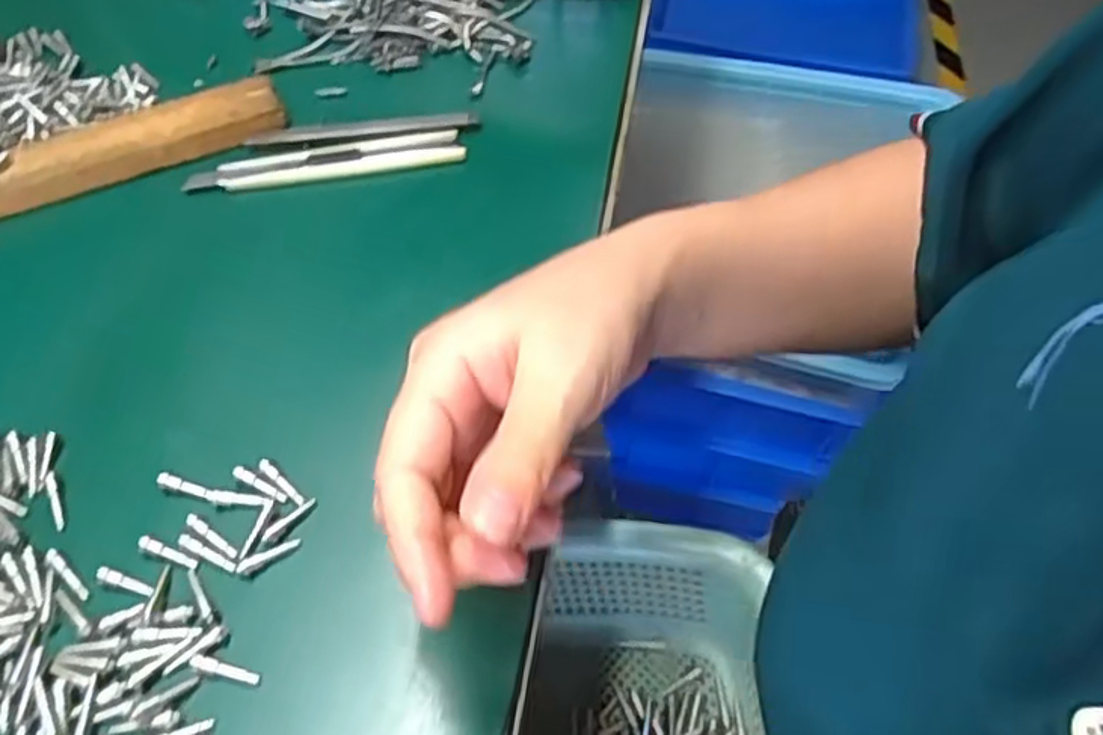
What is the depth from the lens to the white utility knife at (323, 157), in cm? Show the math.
Edge pixels: (183, 184), (462, 145)
True span parallel to the image plane ≈ 14.7 cm
Span in the image = sqrt((462 - 183)^2 + (184 - 145)^2) = 282 px
Focal length ≈ 910 px
Distance = focal length * true span / span in the image = 910 * 14.7 / 282 = 47.4 cm
